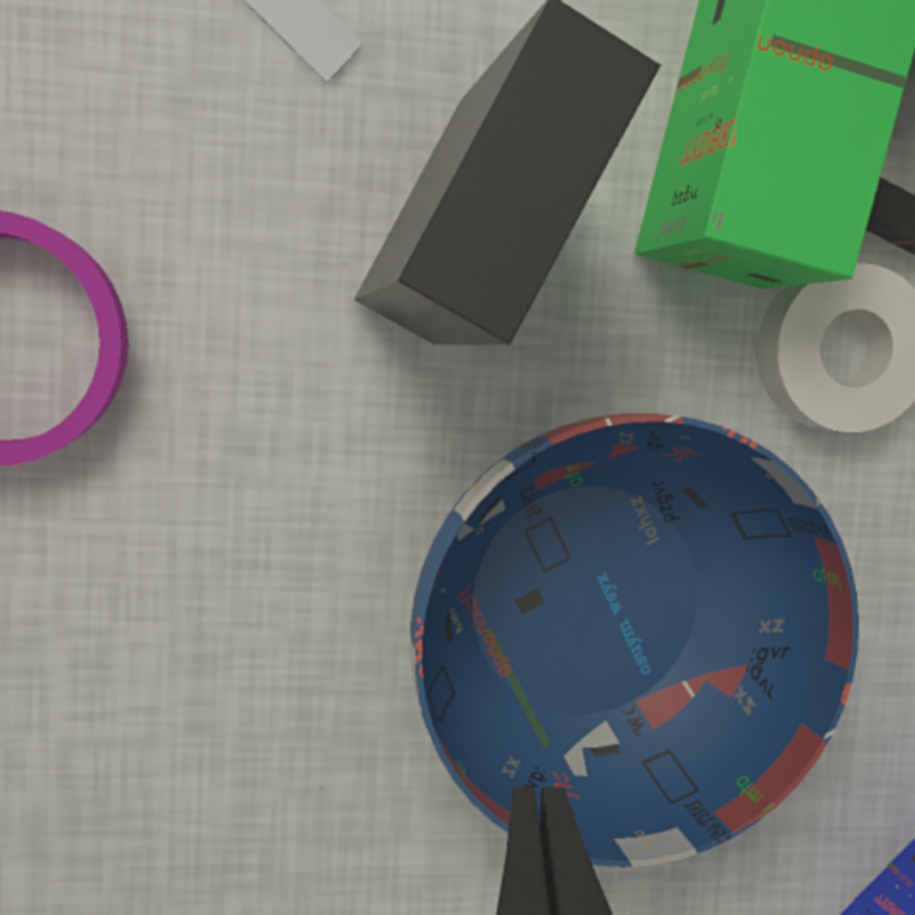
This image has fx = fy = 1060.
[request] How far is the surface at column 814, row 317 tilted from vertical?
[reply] 90 degrees
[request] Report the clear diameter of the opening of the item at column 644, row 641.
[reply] 16.1 centimeters
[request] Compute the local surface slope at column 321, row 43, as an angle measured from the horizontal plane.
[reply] 0 degrees
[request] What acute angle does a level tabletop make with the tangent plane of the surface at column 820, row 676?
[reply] 84 degrees
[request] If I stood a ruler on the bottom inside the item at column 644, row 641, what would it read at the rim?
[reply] 6.6 centimeters
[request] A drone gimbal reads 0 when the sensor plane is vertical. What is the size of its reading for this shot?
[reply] 77 degrees
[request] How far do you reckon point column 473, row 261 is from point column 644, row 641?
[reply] 22.0 centimeters
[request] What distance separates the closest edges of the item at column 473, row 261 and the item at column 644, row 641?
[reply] 4.2 centimeters
